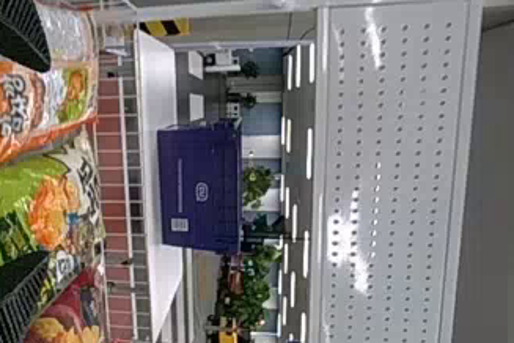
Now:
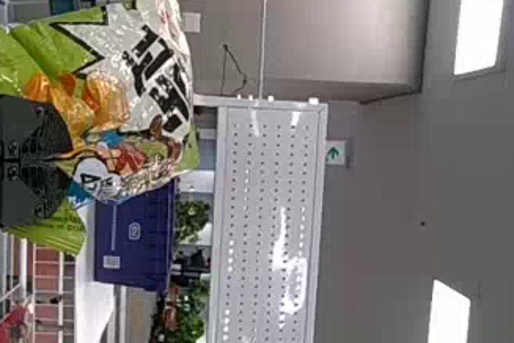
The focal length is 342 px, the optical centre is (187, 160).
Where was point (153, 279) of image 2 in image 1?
[222, 241]
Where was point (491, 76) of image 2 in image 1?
out of view
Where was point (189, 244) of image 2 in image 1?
[251, 210]
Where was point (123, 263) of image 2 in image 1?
[191, 225]
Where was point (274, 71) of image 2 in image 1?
hidden
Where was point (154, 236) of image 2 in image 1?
[223, 197]
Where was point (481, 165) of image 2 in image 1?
out of view
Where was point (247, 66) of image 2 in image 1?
hidden
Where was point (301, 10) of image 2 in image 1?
out of view
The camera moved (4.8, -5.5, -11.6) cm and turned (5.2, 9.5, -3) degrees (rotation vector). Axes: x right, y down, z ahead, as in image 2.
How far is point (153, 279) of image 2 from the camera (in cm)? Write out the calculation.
In image 1: (222, 241)
Lens distortion: small
Without the rotation = (222, 241) rotated by (-5.2, -9.5, 3) degrees = (160, 275)
Shift in x = 160 - 153 = 7 px, too small to triangulate
Depth ≈ 147.2 cm
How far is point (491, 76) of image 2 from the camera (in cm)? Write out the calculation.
In image 1: out of view, so can't triangulate
Depth ≈ 170.6 cm
